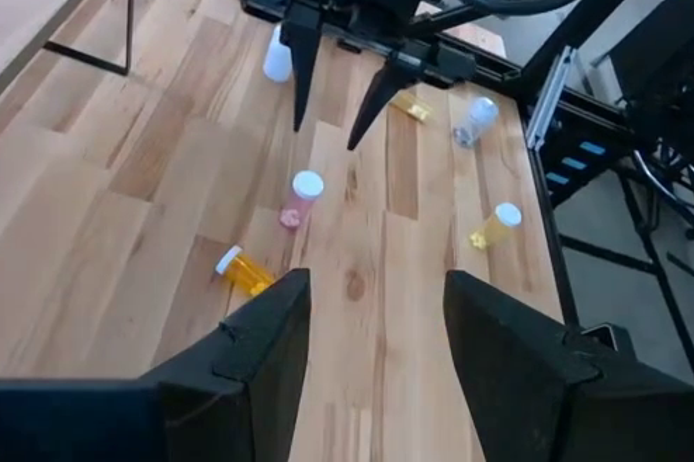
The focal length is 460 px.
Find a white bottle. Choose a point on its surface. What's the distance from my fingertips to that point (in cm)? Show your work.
Where the fingertips would meet: at (386, 293), depth ~ 11.0 cm
White bottle: at (479, 118), depth ~ 57.7 cm
Ahead = object depth - fingertip depth = 57.7 - 11.0 = 46.7 cm
Right of the fingertips ~ 16.2 cm
Down from the fingertips ~ -14.0 cm
Total distance = sqrt(ahead**2 + right**2 + down**2) = sqrt(46.7**2 + 16.2**2 + (-14.0)**2) = 51.4 cm
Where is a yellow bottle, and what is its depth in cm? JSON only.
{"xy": [243, 271], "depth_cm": 37.9}
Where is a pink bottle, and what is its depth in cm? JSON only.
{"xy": [308, 181], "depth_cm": 39.6}
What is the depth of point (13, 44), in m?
0.253
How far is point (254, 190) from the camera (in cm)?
44.6
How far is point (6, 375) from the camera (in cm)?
29.1
